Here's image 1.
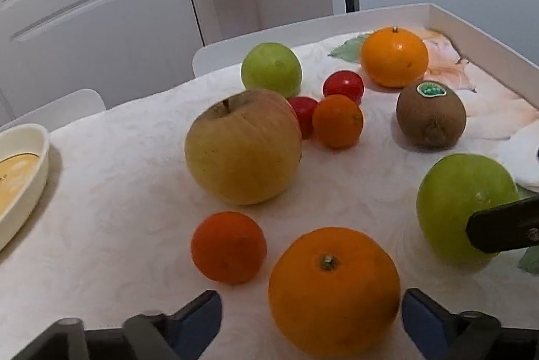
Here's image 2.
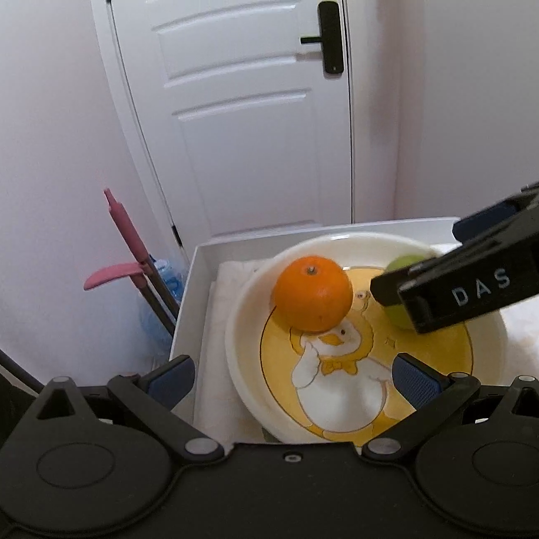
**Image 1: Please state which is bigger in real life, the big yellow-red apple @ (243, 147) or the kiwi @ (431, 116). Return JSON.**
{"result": "big yellow-red apple"}

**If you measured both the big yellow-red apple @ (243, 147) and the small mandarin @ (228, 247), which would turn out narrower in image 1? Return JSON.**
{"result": "small mandarin"}

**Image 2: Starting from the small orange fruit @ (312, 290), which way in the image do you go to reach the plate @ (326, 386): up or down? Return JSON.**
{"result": "down"}

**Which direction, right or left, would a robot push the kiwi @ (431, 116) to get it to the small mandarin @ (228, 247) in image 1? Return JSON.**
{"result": "left"}

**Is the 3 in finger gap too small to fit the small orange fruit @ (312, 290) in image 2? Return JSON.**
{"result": false}

